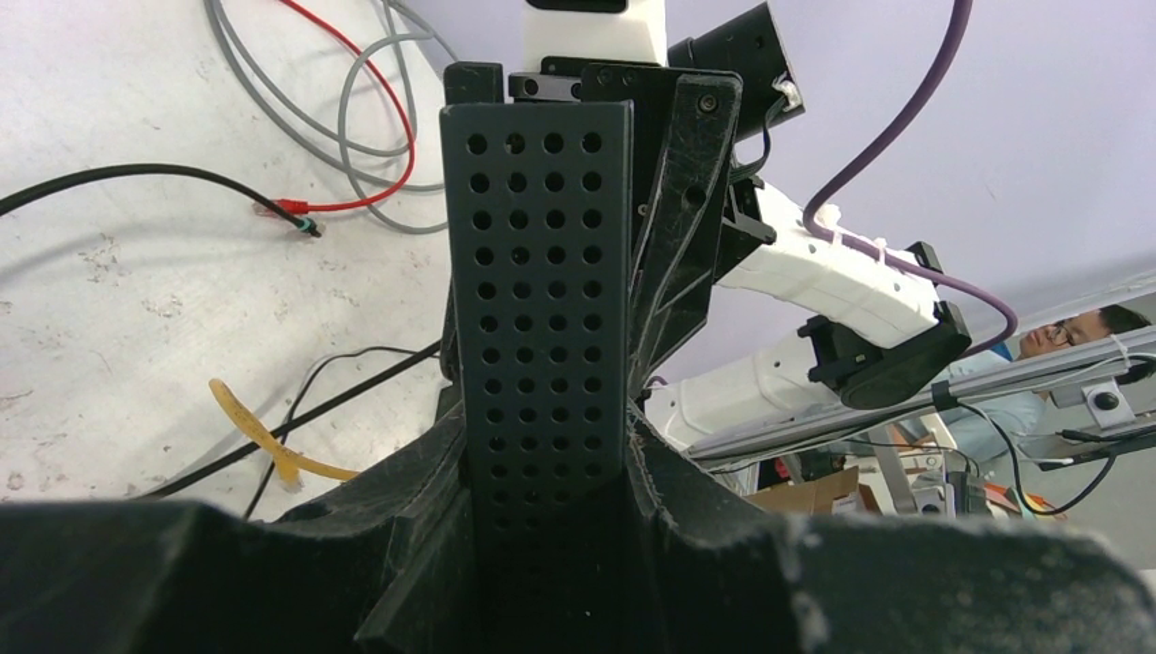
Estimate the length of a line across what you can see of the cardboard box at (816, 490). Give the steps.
Real span ≈ 18.0 cm
Endpoints: (761, 490), (870, 490)
Apparent span = 870 - 761 = 109 px
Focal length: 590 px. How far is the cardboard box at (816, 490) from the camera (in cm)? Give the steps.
Distance from the camera = focal length * real span / apparent span = 590 * 18.0 / 109 = 97.4 cm
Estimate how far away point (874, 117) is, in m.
0.714
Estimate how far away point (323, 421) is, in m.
0.496
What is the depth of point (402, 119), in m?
0.705
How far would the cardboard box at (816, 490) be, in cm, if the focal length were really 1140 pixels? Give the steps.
Distance from the camera = focal length * real span / apparent span = 1140 * 18.0 / 109 = 188.3 cm
